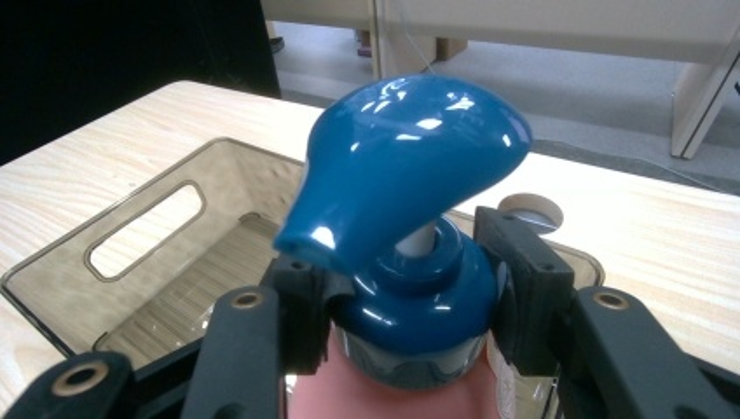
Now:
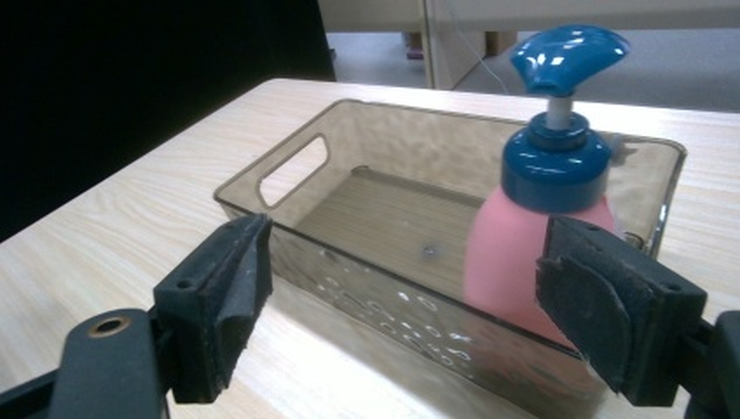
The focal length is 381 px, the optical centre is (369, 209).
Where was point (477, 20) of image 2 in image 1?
[427, 24]
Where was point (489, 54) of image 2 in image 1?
[438, 59]
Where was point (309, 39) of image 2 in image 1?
[247, 28]
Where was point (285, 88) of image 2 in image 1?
[192, 94]
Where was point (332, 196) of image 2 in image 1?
[209, 253]
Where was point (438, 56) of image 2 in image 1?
[387, 57]
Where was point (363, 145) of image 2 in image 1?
[252, 191]
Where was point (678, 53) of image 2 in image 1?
[611, 75]
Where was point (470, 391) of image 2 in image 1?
out of view
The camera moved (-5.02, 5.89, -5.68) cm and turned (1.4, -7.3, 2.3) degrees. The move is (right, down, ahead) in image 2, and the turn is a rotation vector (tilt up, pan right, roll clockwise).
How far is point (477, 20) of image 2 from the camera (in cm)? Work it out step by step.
Same point in image 1: (427, 24)
Lens distortion: small
Corrected for the turn = (427, 24) rotated by (-1.4, 7.3, -2.3) degrees = (469, 27)
Disparity in x = 469 - 477 = -8 px, too small to triangulate
Depth ≈ 152.9 cm
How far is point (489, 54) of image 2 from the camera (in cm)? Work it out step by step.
Same point in image 1: (438, 59)
Lens distortion: small
Corrected for the turn = (438, 59) rotated by (-1.4, 7.3, -2.3) degrees = (483, 62)
Disparity in y = 62 - 54 = 8 px, too small to triangulate
Depth ≈ 208.1 cm
